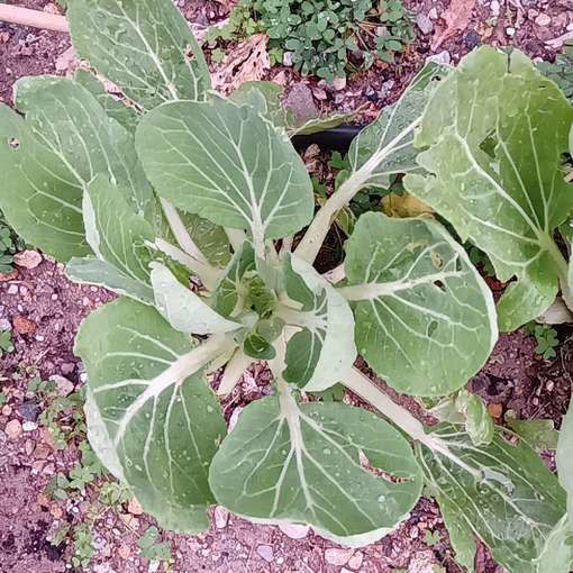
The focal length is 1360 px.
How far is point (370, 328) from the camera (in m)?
0.682
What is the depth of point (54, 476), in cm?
87.4
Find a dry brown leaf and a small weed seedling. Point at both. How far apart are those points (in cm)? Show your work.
Dry brown leaf: pixel (243, 64), depth ≈ 86.6 cm
Small weed seedling: pixel (544, 339), depth ≈ 83.2 cm
Difference across the image ≈ 25.4 cm
Depth difference = 86.6 - 83.2 = 3.4 cm
Straight-line distance = √(difference across the image² + depth difference²) = √(25.4² + 3.4²) = 25.6 cm
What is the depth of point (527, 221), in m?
0.672
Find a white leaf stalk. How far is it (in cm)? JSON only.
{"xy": [345, 198], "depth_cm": 75.4}
